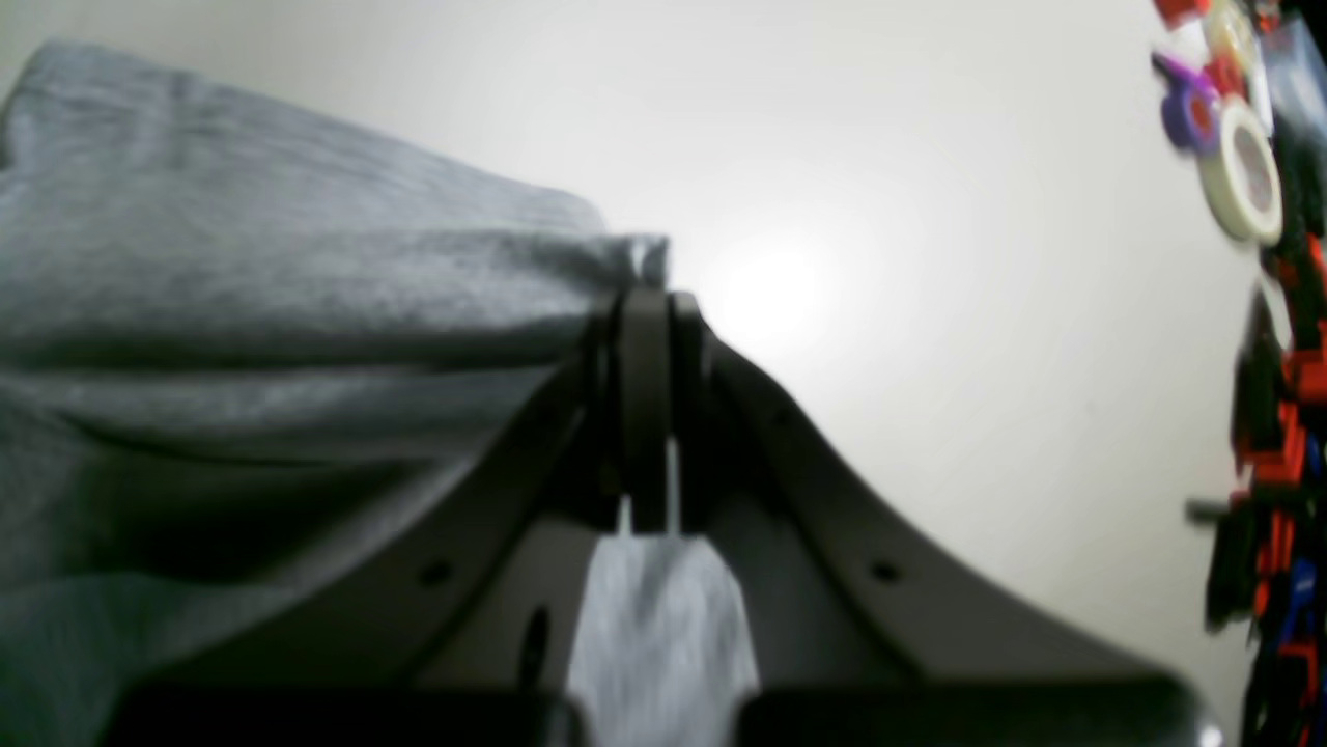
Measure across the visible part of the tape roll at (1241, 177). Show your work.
True size ≈ 10.8 cm
Edge pixels: (1220, 114), (1260, 242)
Size in pixels = √((1260 - 1220)² + (242 - 114)²) = 134 px
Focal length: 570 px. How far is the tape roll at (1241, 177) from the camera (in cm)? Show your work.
Distance from the camera = focal length × true size / size in pixels = 570 × 10.8 / 134 = 45.9 cm
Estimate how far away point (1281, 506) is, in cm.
39.5
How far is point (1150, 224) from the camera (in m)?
0.405
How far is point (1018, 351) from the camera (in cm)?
31.9
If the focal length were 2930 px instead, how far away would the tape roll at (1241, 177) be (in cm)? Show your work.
Distance from the camera = focal length × true size / size in pixels = 2930 × 10.8 / 134 = 236.1 cm
